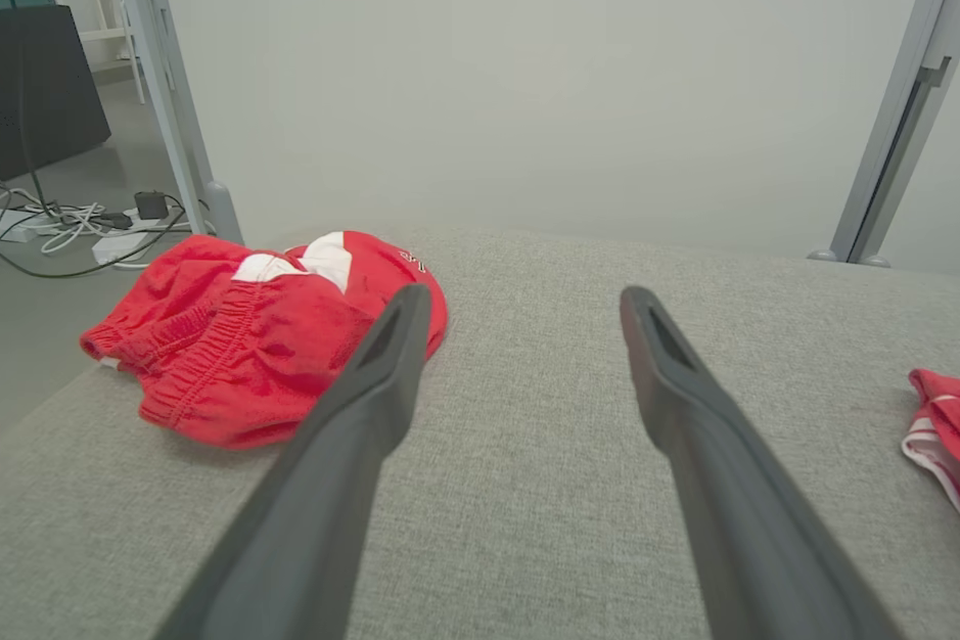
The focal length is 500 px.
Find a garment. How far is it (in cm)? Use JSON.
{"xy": [238, 323], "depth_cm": 22.7}
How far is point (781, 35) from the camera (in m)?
0.586
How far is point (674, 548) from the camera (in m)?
0.191
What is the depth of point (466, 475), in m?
0.218
